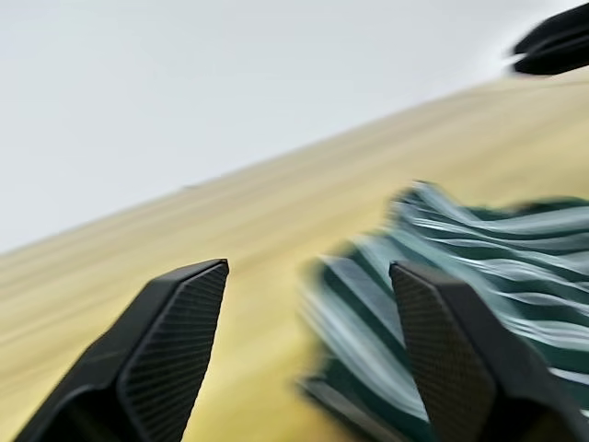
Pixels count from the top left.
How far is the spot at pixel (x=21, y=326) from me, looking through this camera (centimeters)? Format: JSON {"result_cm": 30.3}
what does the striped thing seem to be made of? soft fabric
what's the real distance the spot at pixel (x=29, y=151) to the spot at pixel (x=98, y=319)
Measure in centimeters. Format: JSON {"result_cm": 54.7}
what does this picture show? a gripper's two dark ridged fingers are near a crumpled green and white striped cloth on a light wooden-looking surface.
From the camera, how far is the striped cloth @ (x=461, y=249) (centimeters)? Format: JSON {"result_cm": 22.7}
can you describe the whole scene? a dark green and whitish striped cloth lies bunched up on a pale yellowish-brown surface that looks like wood, with a plain light grey background behind it. two black ridged gripper fingers reach in from the bottom, and part of another black object pokes in at the top right. the view is tilted and a bit blurry.
